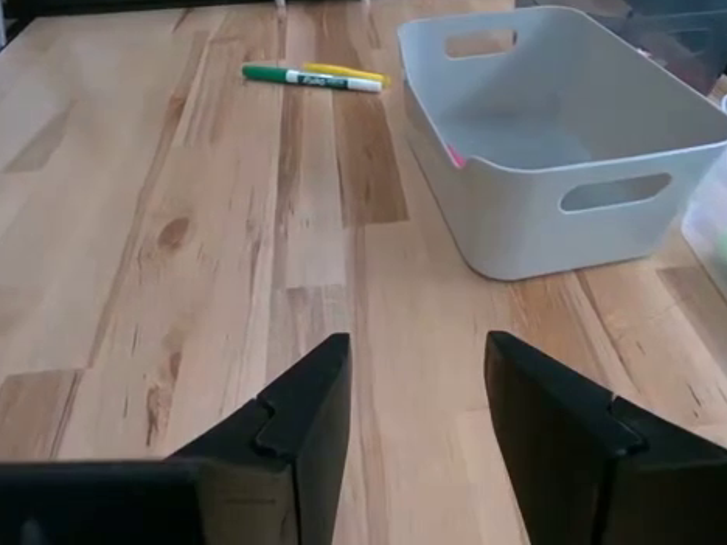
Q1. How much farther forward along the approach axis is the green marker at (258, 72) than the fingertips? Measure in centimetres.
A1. 41.6 centimetres

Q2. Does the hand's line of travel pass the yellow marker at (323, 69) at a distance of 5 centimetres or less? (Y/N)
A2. N

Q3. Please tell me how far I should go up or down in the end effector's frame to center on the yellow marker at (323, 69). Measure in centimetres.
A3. 6.4 centimetres up

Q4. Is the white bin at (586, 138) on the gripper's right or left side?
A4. right

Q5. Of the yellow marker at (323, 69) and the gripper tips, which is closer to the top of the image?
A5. the yellow marker at (323, 69)

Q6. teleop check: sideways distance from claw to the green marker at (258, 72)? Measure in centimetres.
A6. 12.4 centimetres left

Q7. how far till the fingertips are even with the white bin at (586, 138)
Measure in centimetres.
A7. 28.4 centimetres

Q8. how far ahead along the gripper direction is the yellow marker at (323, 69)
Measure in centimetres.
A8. 40.7 centimetres

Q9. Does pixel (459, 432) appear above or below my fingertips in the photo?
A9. below

